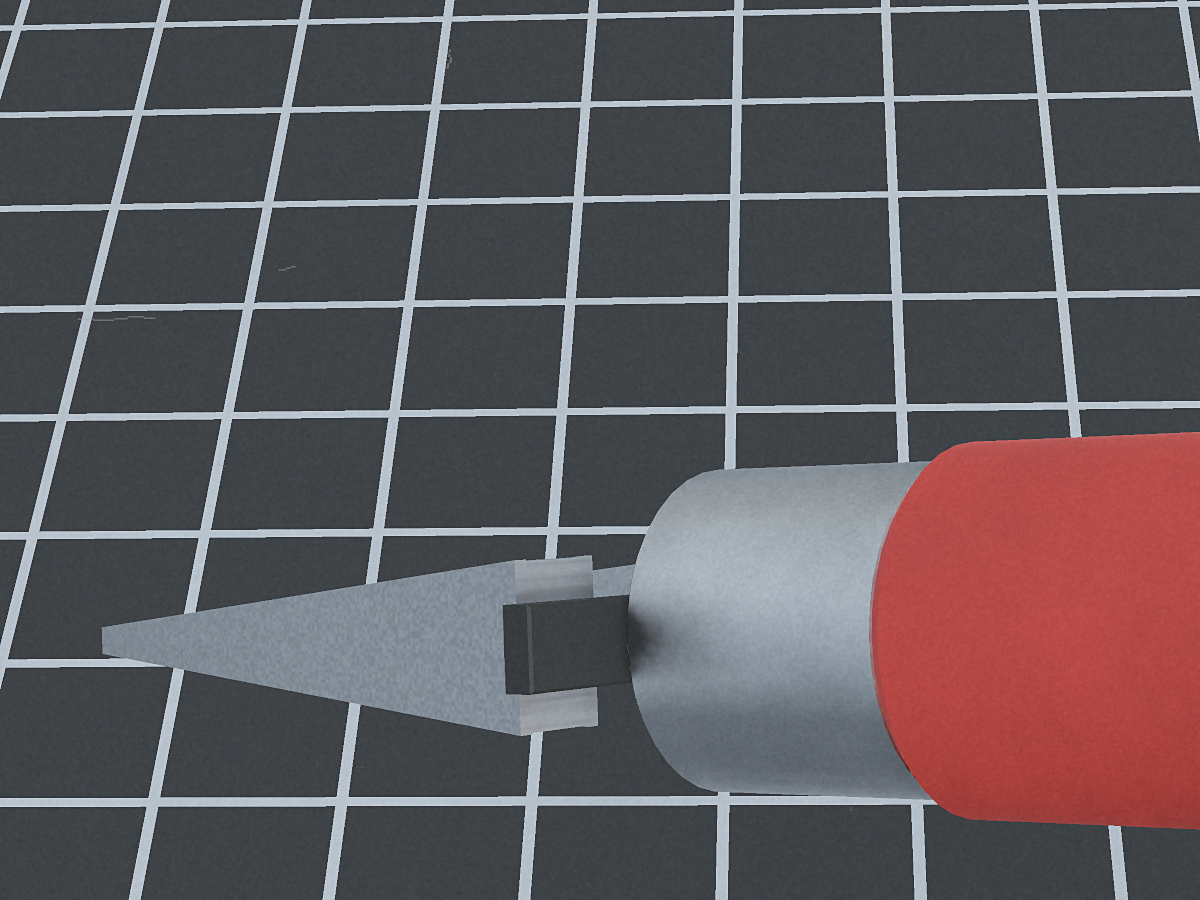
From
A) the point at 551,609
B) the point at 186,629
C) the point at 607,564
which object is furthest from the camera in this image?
the point at 607,564

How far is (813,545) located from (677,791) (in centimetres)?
35.8

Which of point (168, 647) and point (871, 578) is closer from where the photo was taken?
point (871, 578)

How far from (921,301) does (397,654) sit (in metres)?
0.492

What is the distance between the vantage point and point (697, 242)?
1.024 m

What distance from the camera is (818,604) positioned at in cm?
49.9

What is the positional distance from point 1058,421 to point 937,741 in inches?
18.76

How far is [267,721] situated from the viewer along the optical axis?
34.66 inches

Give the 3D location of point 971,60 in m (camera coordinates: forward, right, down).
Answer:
(1.088, 0.130, -0.136)

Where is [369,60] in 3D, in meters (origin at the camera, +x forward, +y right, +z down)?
(1.108, -0.082, -0.138)

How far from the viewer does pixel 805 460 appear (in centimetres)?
94.6

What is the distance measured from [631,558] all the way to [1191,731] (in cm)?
46.8

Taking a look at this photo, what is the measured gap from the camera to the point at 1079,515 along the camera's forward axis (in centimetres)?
47.3

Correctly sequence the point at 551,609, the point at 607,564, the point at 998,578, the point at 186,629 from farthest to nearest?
the point at 607,564 > the point at 186,629 > the point at 551,609 > the point at 998,578

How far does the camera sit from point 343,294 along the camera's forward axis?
3.329 ft

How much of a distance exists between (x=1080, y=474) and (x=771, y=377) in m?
0.495

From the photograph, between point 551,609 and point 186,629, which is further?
point 186,629

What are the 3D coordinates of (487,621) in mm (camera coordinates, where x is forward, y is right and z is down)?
(515, -19, 28)

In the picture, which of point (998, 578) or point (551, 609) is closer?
point (998, 578)

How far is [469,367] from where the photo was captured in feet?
3.233

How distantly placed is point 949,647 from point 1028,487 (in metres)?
0.028

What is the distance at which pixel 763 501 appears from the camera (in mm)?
518

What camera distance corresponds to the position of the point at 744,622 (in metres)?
0.508
